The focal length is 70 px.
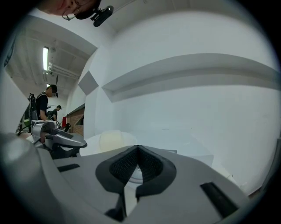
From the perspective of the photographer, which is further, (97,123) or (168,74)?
(97,123)

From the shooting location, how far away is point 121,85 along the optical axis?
0.662 metres

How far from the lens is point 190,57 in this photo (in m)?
0.295

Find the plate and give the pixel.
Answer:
(92,145)

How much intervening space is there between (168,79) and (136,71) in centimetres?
25.7

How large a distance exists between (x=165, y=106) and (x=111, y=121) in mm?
600

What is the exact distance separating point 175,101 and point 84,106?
155.0 centimetres

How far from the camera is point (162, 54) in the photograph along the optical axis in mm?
353

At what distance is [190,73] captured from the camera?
39.4cm

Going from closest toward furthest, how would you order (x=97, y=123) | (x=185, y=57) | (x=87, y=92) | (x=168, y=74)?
(x=185, y=57)
(x=168, y=74)
(x=97, y=123)
(x=87, y=92)

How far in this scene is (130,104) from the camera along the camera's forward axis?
613mm

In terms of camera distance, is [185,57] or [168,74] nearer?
[185,57]

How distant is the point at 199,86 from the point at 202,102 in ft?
0.392

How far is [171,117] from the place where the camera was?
1.420 ft

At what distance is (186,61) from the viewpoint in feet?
1.086

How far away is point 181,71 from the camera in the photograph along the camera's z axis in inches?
16.87

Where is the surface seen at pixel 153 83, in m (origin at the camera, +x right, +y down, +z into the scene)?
(0.107, -0.249, 0.535)

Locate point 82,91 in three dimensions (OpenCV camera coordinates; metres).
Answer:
(-1.295, -0.452, 1.164)
